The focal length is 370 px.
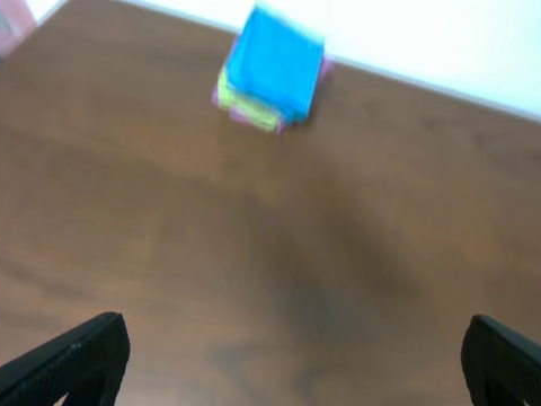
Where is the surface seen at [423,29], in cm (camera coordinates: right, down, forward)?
(26.7, -30.2, 62.0)

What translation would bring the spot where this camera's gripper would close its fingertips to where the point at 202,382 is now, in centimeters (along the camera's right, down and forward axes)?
(-7.9, 16.4, 31.1)

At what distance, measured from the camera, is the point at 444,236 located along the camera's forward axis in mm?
525

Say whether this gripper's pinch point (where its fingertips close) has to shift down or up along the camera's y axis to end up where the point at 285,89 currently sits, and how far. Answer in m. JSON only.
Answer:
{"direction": "up", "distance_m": 0.195}

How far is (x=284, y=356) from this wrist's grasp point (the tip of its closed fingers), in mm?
362

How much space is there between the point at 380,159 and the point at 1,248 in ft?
1.767

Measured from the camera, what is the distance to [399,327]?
1.484ft

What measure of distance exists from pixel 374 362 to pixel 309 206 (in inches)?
8.74

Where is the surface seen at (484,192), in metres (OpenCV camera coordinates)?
(0.348, -0.017, 0.573)

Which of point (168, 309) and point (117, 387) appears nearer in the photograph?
point (117, 387)

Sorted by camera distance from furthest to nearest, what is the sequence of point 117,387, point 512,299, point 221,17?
1. point 221,17
2. point 512,299
3. point 117,387

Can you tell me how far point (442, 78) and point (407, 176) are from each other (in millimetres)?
248

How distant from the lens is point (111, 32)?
68.6 centimetres

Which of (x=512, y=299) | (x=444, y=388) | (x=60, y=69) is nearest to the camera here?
(x=444, y=388)

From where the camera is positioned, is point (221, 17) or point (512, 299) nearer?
point (512, 299)

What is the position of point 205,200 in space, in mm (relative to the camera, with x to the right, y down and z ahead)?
(-90, -4, 523)

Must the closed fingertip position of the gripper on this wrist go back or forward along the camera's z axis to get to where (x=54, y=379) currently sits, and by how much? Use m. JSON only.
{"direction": "back", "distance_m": 0.025}

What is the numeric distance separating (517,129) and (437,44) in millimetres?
221

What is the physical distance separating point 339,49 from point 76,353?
28.31 inches

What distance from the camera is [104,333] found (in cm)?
8.8

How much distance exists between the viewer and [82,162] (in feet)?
1.765

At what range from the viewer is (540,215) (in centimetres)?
56.0

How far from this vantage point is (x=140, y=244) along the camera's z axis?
1.582 ft

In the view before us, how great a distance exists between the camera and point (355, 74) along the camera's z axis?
27.06 inches

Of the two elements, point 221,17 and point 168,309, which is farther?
point 221,17

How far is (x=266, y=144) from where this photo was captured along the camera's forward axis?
1.912 ft

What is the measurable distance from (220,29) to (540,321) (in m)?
0.723
